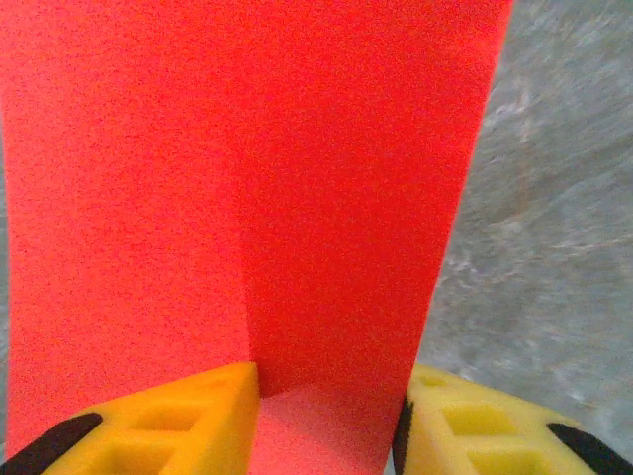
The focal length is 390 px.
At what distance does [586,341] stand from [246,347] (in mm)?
122

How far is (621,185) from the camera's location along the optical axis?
0.129 meters

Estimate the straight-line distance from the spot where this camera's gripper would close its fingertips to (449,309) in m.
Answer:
0.052

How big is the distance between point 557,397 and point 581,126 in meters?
0.093

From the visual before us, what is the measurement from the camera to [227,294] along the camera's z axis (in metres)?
0.086

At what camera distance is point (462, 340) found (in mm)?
125

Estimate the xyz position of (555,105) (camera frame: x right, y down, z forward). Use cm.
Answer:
(7.5, -4.1, 11.9)

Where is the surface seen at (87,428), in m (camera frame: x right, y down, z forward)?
(-0.037, 0.031, 0.063)

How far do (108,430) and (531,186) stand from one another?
0.127m

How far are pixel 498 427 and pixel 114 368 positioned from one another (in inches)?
3.45

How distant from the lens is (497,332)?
5.01 inches

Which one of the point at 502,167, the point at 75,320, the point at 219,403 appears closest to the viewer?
the point at 219,403

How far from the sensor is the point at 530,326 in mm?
130

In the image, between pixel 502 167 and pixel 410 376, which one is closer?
pixel 410 376

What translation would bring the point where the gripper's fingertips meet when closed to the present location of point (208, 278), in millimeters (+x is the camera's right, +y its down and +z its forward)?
(-24, -26, -7)

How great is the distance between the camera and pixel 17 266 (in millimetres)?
92

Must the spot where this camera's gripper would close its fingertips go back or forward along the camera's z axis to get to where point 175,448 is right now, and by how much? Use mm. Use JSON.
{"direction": "back", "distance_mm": 37}

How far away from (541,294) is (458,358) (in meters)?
0.036

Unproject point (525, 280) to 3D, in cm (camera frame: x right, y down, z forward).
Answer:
(7.0, 1.4, 12.7)

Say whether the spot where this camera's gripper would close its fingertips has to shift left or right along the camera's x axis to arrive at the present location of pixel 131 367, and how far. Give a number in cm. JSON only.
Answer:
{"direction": "left", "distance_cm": 4.6}

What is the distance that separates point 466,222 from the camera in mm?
118

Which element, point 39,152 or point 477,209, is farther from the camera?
point 477,209

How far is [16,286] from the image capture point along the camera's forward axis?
9.3 centimetres

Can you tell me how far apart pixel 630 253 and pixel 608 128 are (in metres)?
0.045

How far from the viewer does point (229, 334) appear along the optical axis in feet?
0.291

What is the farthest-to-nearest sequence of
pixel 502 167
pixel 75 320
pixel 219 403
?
pixel 502 167
pixel 75 320
pixel 219 403

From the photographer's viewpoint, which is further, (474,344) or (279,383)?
(474,344)
